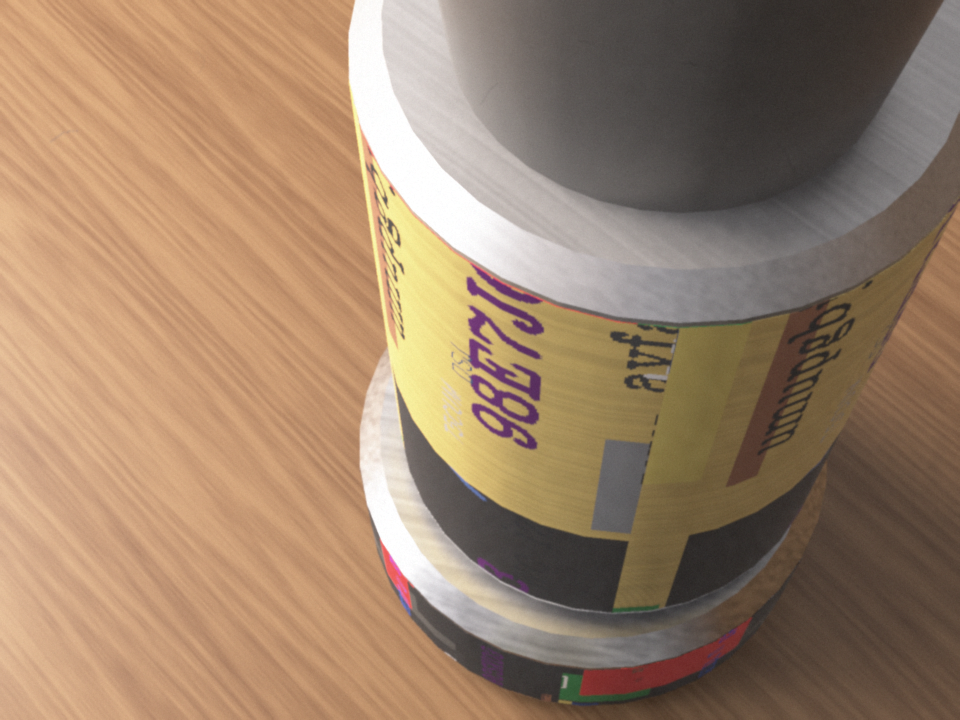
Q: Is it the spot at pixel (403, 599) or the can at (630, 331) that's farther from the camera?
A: spot at pixel (403, 599)
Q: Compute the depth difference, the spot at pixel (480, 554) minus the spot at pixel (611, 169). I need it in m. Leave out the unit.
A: 0.093
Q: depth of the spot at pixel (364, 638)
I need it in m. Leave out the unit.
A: 0.280
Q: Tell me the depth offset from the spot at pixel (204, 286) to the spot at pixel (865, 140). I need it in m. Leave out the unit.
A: -0.160
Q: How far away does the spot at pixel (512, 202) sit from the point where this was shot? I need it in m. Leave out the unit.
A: 0.152
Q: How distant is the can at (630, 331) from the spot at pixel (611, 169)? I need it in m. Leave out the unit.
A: 0.018
